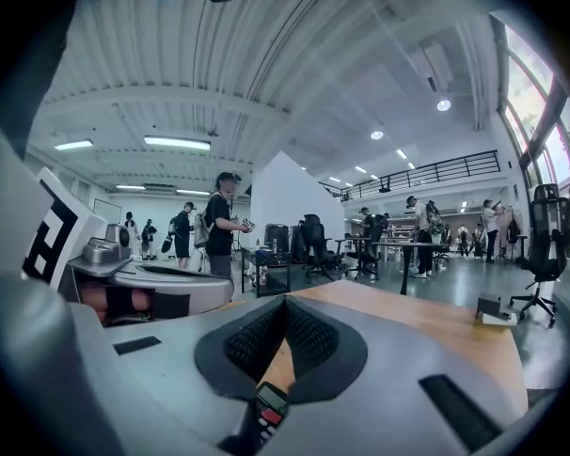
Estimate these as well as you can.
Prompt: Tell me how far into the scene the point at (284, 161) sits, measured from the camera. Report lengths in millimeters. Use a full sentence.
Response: The point at (284, 161) lies at roughly 4036 mm from the camera.

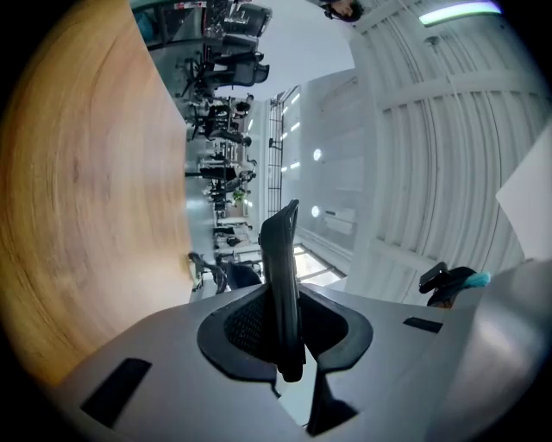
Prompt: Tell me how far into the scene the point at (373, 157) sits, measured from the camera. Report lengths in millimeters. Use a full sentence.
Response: The point at (373, 157) lies at roughly 1356 mm from the camera.

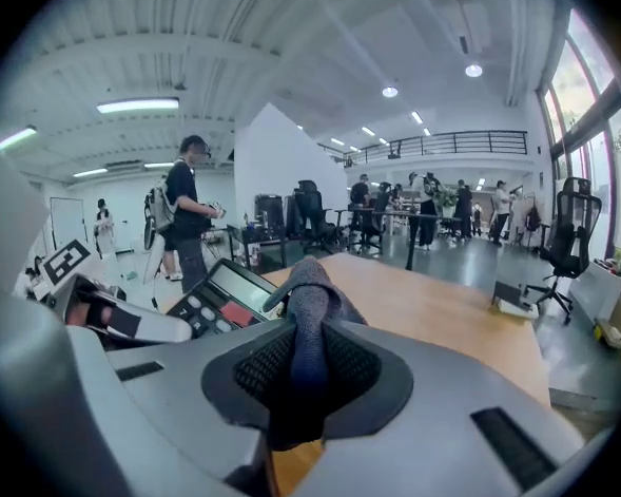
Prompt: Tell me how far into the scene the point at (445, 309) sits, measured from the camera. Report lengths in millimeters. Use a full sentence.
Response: The point at (445, 309) lies at roughly 415 mm from the camera.

